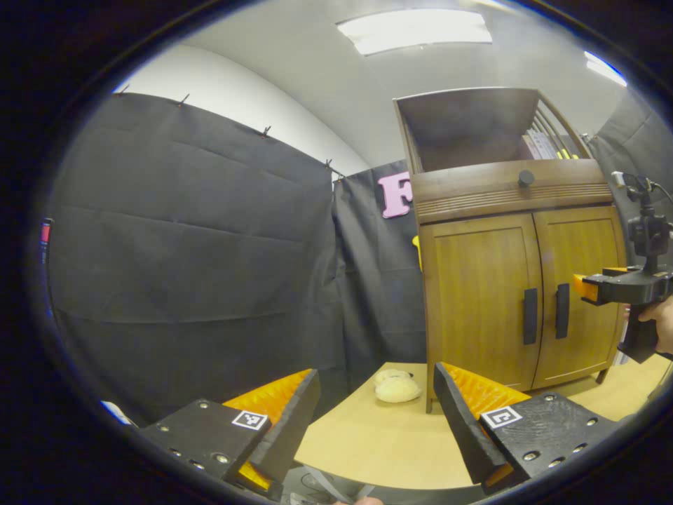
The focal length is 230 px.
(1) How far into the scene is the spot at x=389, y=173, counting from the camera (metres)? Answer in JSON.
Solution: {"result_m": 1.665}
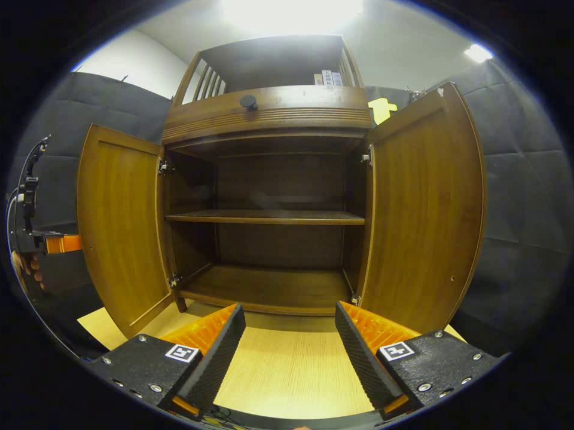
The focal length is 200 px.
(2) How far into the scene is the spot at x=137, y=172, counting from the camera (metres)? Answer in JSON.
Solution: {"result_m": 0.343}
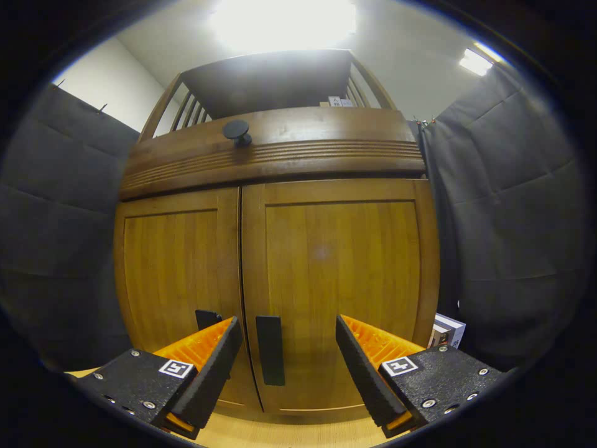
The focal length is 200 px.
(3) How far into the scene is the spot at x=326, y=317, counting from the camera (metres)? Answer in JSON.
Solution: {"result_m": 0.223}
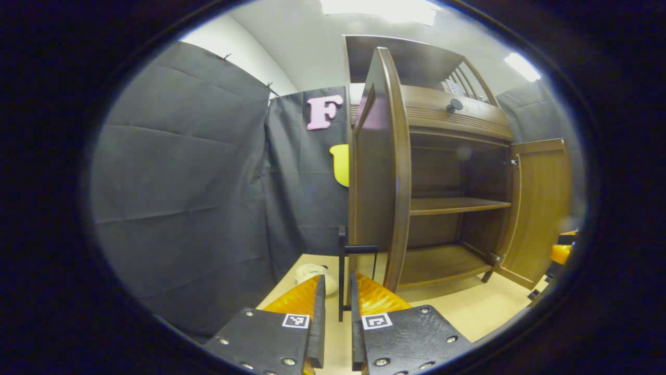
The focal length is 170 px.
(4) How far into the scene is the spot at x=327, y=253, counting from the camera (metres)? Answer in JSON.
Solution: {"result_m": 1.341}
